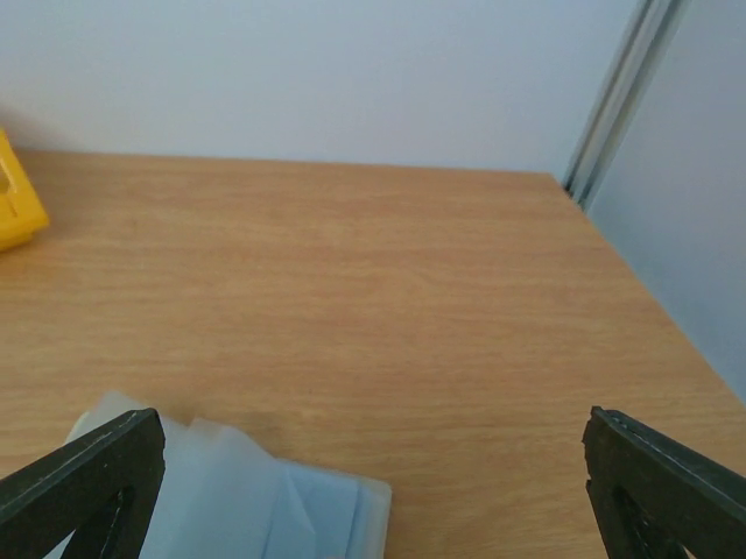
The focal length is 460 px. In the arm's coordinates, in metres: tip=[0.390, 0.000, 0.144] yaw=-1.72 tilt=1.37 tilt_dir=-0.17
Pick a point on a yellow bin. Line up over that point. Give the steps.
Yellow bin: pixel (21, 212)
Where the gripper would land: below the picture
Error right in the picture ≈ -0.224 m
Error up in the picture ≈ 0.204 m
Picture right, in the arm's axes = (cos(yaw), sin(yaw)) = (cos(-1.72), sin(-1.72)) = (-0.149, -0.989)
Picture up, in the arm's axes = (-sin(yaw), cos(yaw)) = (0.989, -0.149)
Move = error right × picture right + error up × picture up = -0.224 × (-0.149, -0.989) + 0.204 × (0.989, -0.149) = (0.235, 0.191) m
Target = tip + move = (0.390, 0.000) + (0.235, 0.191) = (0.625, 0.191) m
Length of the move = √(0.235² + 0.191²) = 0.303 m
Lined up before moving (within 0.02 m)? 0.303 ≥ 0.02, so no
